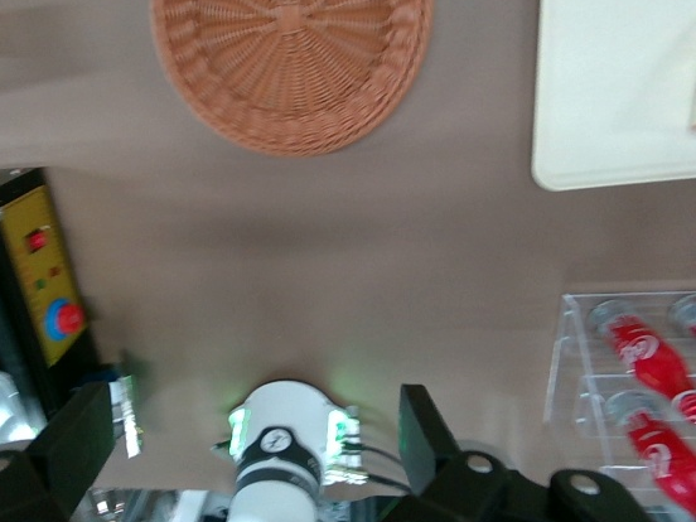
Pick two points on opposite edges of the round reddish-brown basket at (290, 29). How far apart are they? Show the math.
Physical size ≈ 28.6 cm
Opposite edges: (156, 40), (428, 40)
Apparent size = 428 − 156 = 272 px
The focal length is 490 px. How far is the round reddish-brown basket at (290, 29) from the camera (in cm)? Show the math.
Depth = focal length × physical size / apparent size = 490 × 28.6 / 272 = 51.5 cm
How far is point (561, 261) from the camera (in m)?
0.639
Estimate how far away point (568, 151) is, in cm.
58.0
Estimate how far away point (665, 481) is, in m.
0.521
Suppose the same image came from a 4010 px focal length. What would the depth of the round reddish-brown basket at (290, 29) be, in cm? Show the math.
Depth = focal length × physical size / apparent size = 4010 × 28.6 / 272 = 421.6 cm
